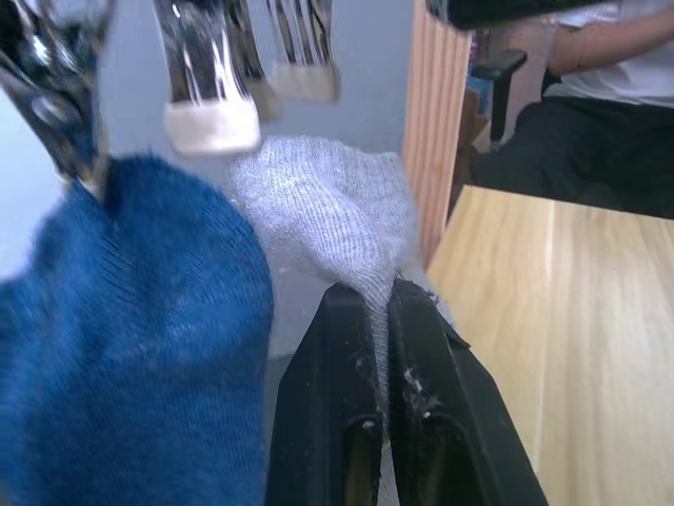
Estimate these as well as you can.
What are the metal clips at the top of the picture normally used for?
They are normally used to hang up and hold clothing or fabric items.
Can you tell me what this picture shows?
A black gripper pinches a light grey knitted item beside a blue one hanging from a metal clip, with a wooden table and a seated person in the background.
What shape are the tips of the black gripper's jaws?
Tapered, narrowing toward the top
Looking at this photo, what's the depth of the blue sock at (125, 328)? Answer in a sentence.
It's 88 millimetres away.
